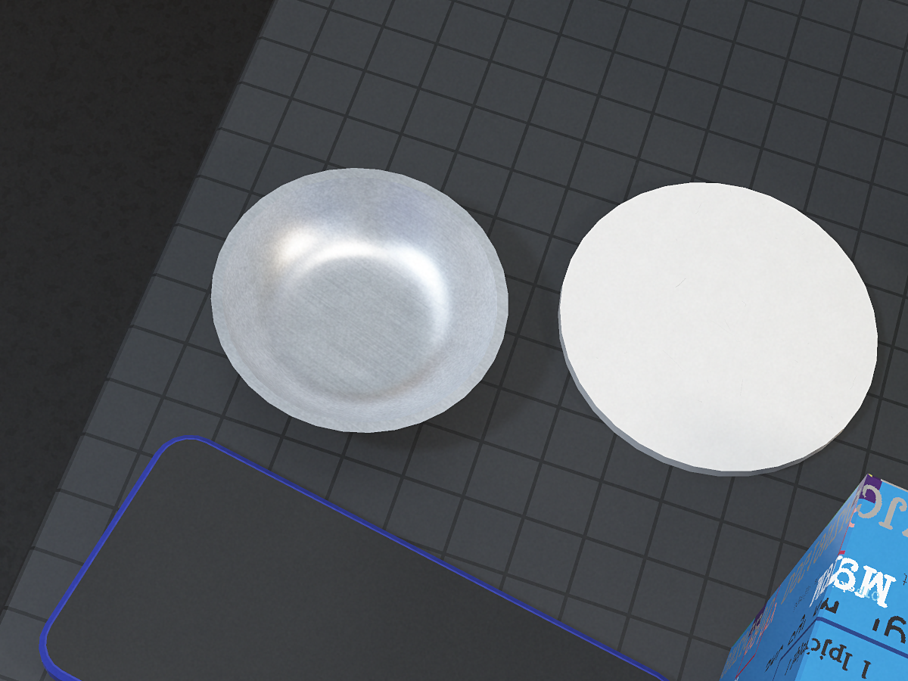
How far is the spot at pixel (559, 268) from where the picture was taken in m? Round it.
0.55 meters.
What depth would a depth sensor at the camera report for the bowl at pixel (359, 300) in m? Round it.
0.54 meters.
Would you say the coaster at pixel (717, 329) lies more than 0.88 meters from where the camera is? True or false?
False.
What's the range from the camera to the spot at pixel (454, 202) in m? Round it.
0.53 meters.
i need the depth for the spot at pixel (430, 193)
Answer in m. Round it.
0.53 meters.
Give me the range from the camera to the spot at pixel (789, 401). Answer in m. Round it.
0.54 meters.
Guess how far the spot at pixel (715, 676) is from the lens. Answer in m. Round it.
0.50 meters.
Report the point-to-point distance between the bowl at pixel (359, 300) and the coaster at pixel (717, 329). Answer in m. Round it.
0.10 meters.
